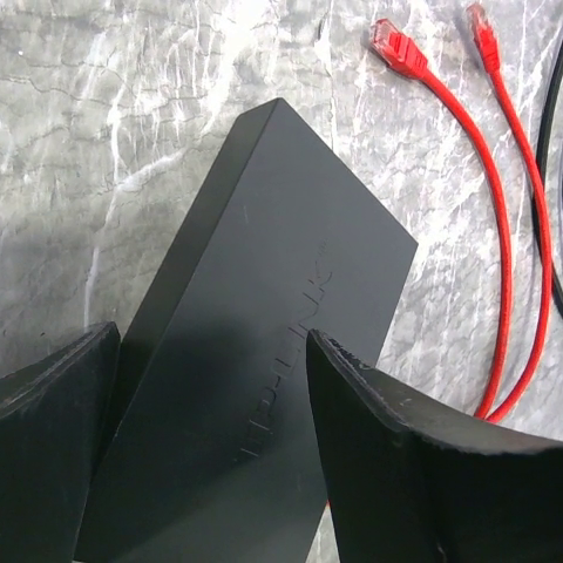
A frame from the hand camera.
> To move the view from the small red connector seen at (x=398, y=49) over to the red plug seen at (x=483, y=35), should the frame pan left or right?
right
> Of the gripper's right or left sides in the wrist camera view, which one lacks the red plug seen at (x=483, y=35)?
left
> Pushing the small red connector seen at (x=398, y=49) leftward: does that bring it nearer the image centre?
yes
